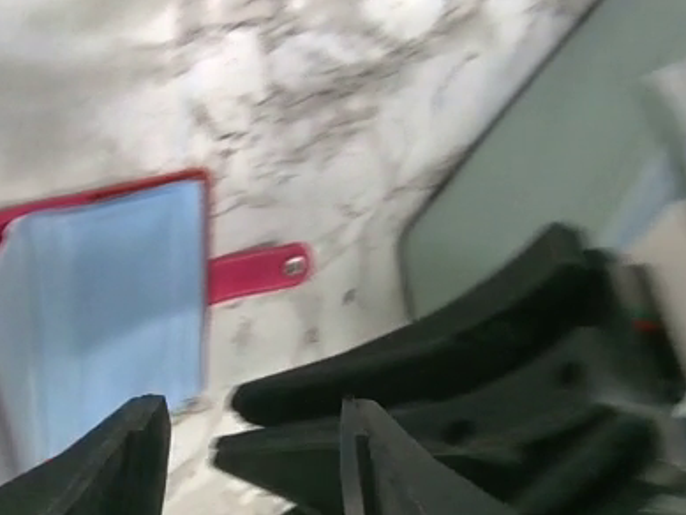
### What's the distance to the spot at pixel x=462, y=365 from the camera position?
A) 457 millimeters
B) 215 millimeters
B

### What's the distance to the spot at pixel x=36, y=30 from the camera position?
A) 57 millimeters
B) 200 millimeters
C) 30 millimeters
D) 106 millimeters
B

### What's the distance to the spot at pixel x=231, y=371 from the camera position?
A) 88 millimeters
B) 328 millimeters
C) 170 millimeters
B

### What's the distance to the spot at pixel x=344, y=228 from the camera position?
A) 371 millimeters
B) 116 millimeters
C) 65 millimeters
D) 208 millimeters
A

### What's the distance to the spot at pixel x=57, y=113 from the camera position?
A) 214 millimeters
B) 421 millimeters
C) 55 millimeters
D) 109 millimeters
A

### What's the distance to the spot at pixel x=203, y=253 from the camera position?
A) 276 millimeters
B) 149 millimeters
A

